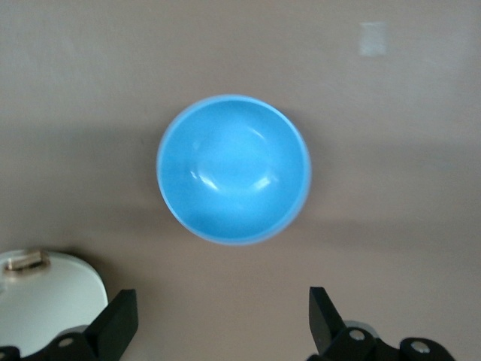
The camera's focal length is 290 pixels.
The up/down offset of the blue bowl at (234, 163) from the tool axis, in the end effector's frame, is 0.071 meters up.
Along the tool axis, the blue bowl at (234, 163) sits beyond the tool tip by 0.144 meters.
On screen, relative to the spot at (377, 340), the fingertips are higher.
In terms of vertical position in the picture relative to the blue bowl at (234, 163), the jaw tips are further down.
